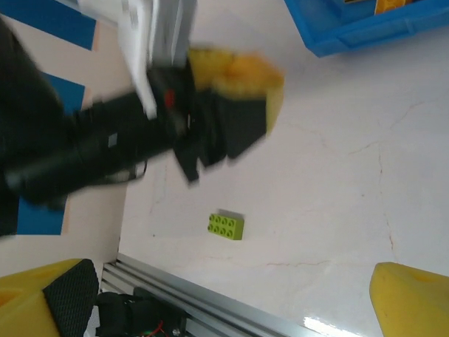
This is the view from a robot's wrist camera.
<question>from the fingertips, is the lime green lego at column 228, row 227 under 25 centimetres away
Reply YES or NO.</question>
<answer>NO</answer>
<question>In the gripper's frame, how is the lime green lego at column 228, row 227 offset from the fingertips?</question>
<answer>left 0.4 centimetres, down 21.6 centimetres and forward 29.8 centimetres</answer>
